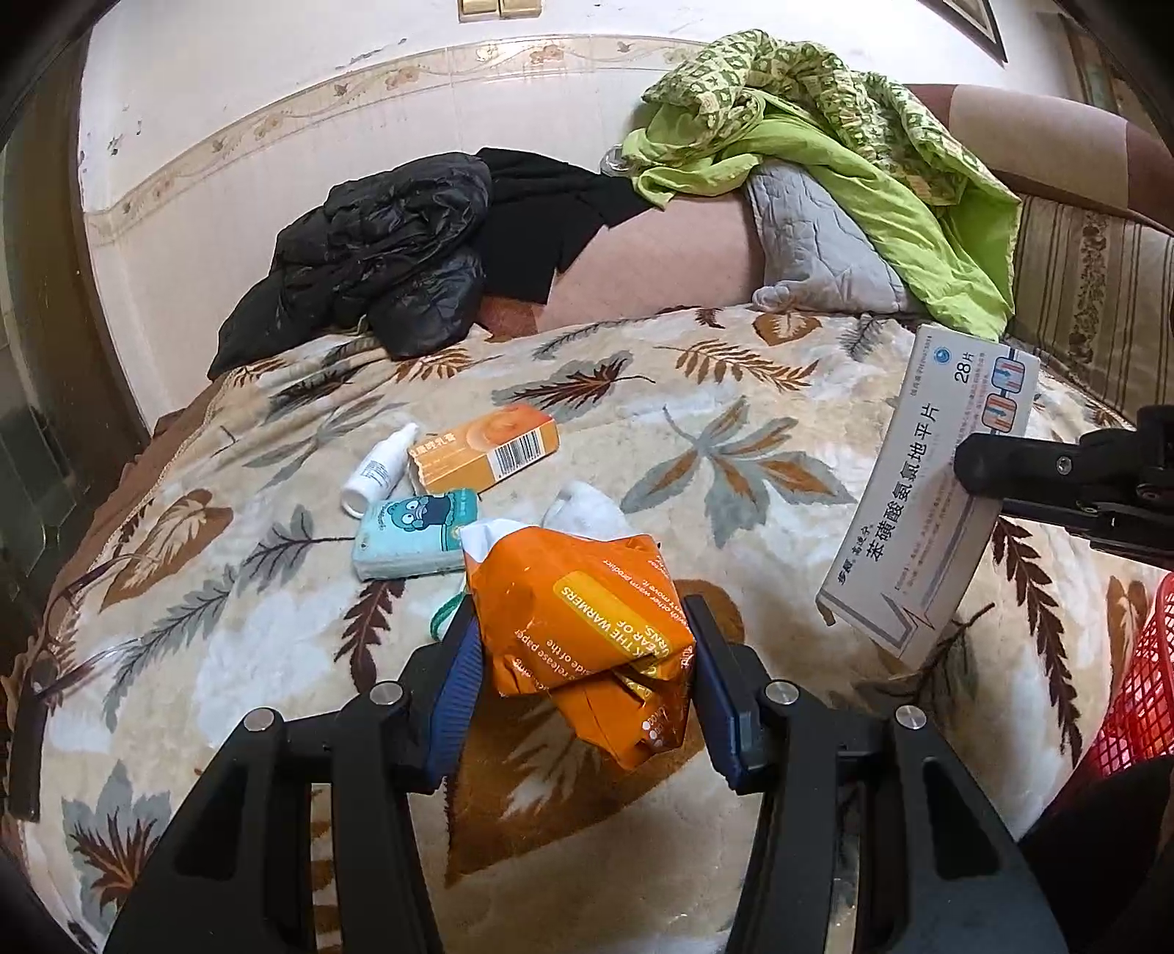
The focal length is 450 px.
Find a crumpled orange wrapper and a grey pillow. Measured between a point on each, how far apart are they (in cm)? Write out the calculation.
Crumpled orange wrapper: at (587, 624), depth ~ 9.6 cm
Grey pillow: at (815, 235), depth ~ 53.8 cm
Offset in the image plane ~ 54.1 cm
Depth offset = 53.8 - 9.6 = 44.2 cm
Straight-line distance = sqrt(offset in the image plane**2 + depth offset**2) = sqrt(54.1**2 + 44.2**2) = 69.9 cm
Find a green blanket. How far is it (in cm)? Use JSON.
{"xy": [866, 161], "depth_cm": 49.8}
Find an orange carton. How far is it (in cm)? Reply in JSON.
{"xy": [483, 450], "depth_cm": 29.4}
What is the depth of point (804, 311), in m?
0.578
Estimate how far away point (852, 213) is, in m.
0.542
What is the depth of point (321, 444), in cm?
38.4
